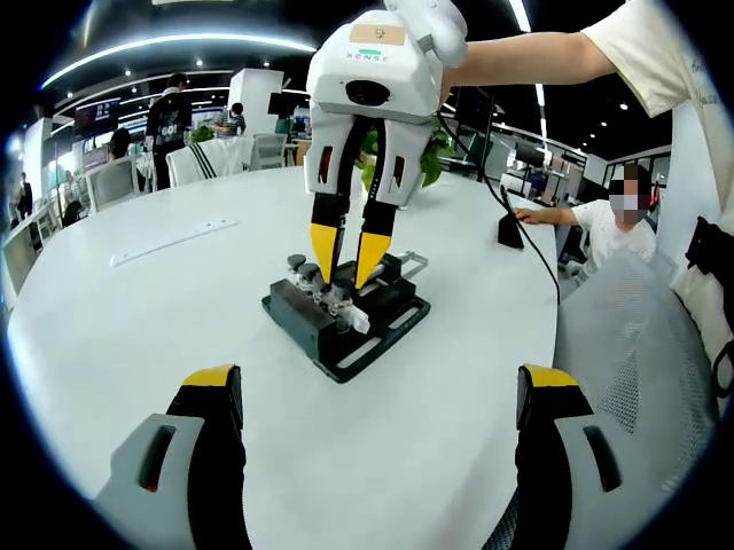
Work out how far point (x=184, y=281) is from the camera's viewpoint.
273 millimetres.
If you stretched a string from point (x=427, y=452) straight to point (x=184, y=281), how long would it be?
363 millimetres.
Find the distance between point (x=496, y=269) and the camera.
430 millimetres.
distance from camera to point (x=189, y=313)?
226 millimetres.
In this picture, how far from the camera is point (x=482, y=213)?
834 millimetres.
what depth is point (x=436, y=221) at
643 millimetres.
Please estimate how far point (x=482, y=213) lies from point (x=510, y=308).
605 millimetres.
